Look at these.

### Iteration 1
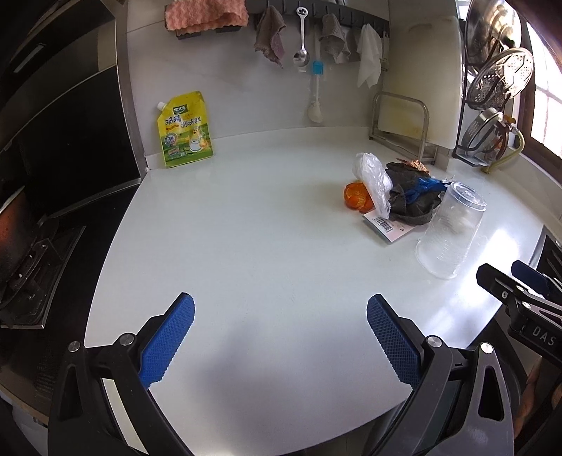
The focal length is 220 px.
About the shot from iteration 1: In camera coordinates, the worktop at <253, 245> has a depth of 245 millimetres.
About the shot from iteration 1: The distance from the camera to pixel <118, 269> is 215 millimetres.

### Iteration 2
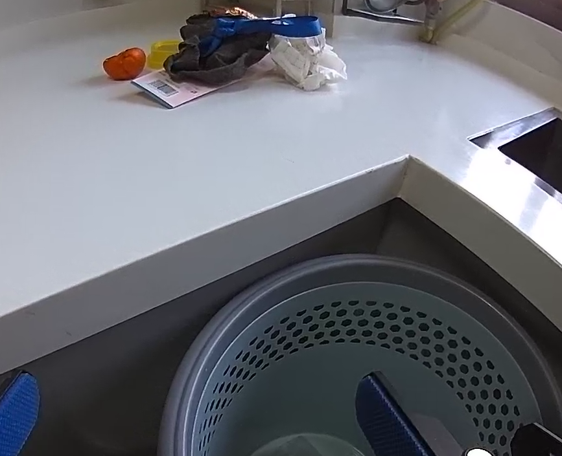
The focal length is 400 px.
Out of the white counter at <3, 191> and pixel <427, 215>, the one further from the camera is pixel <427, 215>.
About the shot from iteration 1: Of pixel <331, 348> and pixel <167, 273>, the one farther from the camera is pixel <167, 273>.
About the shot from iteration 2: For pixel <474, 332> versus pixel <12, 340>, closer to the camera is pixel <12, 340>.
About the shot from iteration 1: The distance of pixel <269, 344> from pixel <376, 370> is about 88 millimetres.
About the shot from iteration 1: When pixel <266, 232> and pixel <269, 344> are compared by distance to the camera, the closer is pixel <269, 344>.
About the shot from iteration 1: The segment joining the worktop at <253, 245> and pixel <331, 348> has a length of 141 millimetres.
